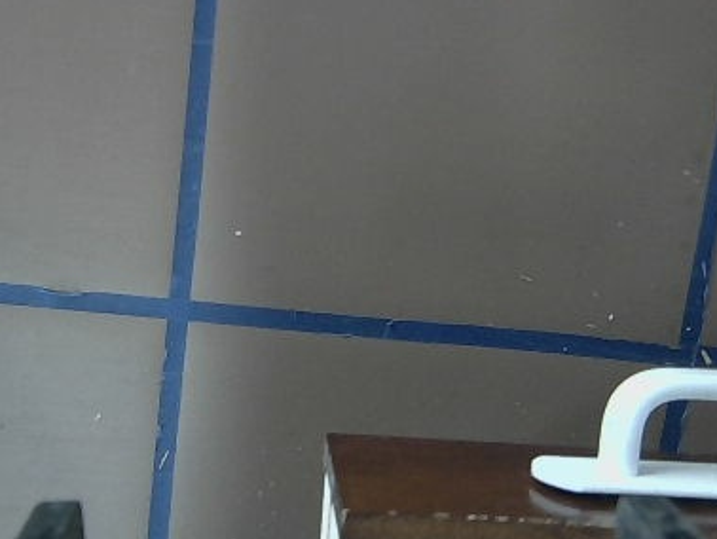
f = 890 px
[request] Can you estimate how far the surface at (268, 166) is from the surface at (228, 289), in inches? Round it. Tell me briefly.
[reply] Approximately 2 in.
[request] Can you estimate how far the surface at (50, 209) is from the surface at (133, 393), in inches? Round it. Tell me briefly.
[reply] Approximately 4 in.
[request] Can you estimate how far the surface at (264, 133) is from the surface at (118, 190), in inches? Round it. Tell me briefly.
[reply] Approximately 3 in.
